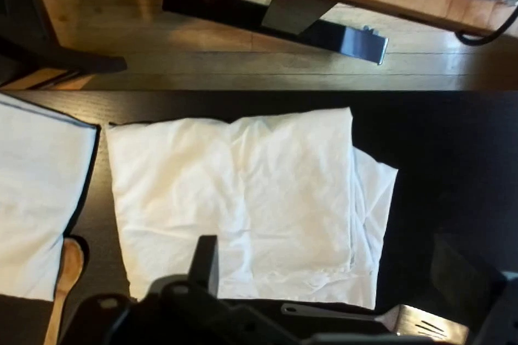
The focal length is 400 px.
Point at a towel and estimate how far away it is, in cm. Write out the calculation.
Position in the image: (239, 203)
Edge pixels: (116, 224), (390, 206)
Apparent span = √((390 - 116)² + (224 - 206)²) = 275 px
Actual span ≈ 38.7 cm
Distance from the camera = focal length × actual span / apparent span = 400 × 38.7 / 275 = 56.3 cm
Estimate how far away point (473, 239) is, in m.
0.608
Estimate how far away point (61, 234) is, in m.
0.543
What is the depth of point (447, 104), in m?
0.556
